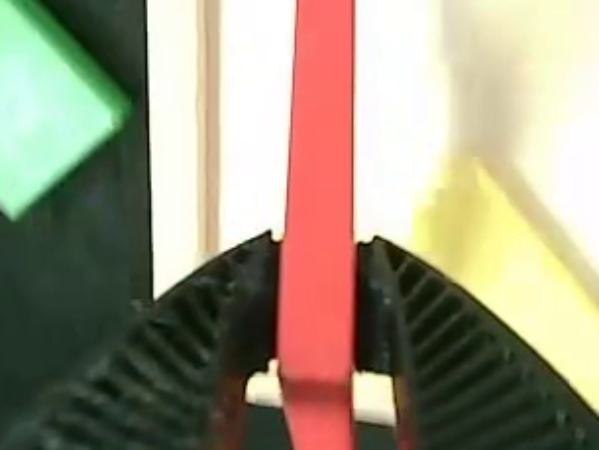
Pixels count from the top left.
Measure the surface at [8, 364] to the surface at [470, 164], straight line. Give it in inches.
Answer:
4.7 inches.
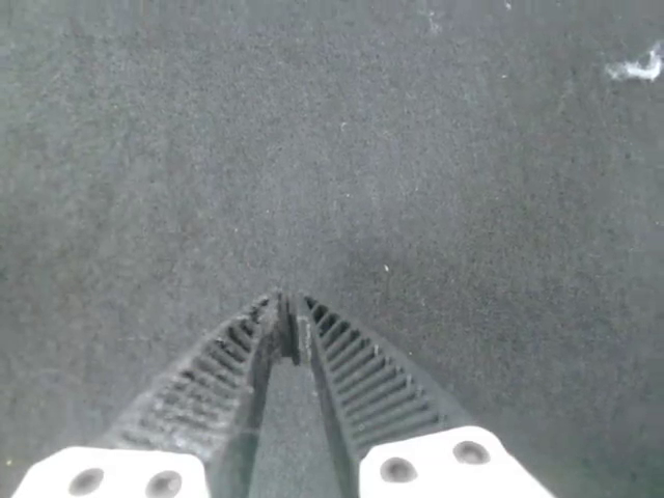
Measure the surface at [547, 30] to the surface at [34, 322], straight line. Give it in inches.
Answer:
7.7 inches.
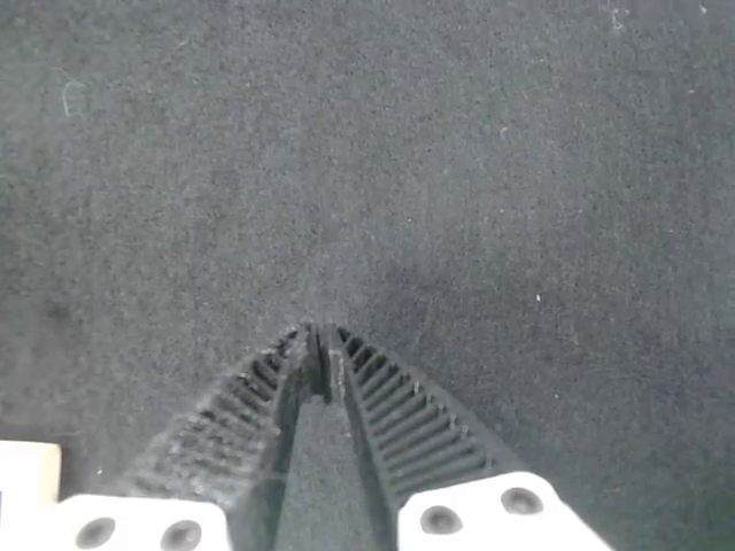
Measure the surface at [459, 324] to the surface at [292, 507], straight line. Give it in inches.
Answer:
2.7 inches.
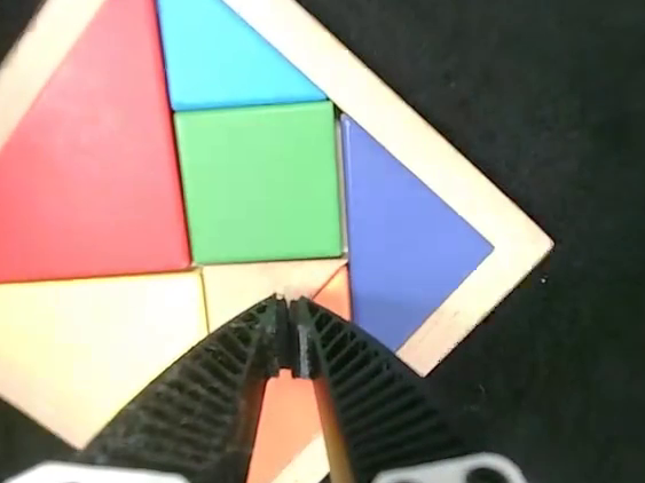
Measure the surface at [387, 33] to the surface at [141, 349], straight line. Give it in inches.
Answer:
3.9 inches.
